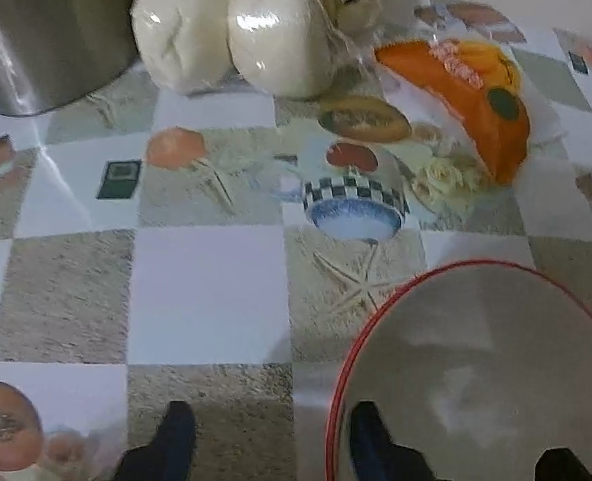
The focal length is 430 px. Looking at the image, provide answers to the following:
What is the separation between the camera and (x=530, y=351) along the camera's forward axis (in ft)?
0.45

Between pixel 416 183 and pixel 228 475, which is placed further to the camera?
pixel 416 183

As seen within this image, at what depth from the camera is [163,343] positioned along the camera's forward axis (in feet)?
0.52

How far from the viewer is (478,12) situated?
12.11 inches

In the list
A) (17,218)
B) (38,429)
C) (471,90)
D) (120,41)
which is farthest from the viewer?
(120,41)

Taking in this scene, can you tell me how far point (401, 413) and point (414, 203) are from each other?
102 mm

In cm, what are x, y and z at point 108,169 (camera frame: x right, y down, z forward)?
(-9.3, -3.8, 19.7)

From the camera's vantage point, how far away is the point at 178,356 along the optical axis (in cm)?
15.8

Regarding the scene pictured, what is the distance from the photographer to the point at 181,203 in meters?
0.19

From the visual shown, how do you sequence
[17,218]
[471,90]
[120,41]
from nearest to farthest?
[17,218] < [471,90] < [120,41]

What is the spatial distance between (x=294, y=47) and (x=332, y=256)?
0.10 metres

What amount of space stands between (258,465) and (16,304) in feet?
0.41

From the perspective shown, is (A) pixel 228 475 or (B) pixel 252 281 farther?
(B) pixel 252 281

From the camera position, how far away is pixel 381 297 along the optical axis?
0.18 metres

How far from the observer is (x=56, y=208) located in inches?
7.25

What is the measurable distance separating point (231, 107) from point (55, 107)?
0.355 feet

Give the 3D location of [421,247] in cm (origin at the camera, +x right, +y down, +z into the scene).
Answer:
(5.9, 0.2, 19.4)

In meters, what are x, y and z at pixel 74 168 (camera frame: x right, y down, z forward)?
(-0.113, -0.041, 0.197)

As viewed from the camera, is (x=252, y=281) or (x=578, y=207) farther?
(x=578, y=207)

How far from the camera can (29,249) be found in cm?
17.2

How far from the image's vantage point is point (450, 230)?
0.20m

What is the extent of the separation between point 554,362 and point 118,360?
0.554 feet

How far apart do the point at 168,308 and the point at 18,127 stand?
0.16 metres
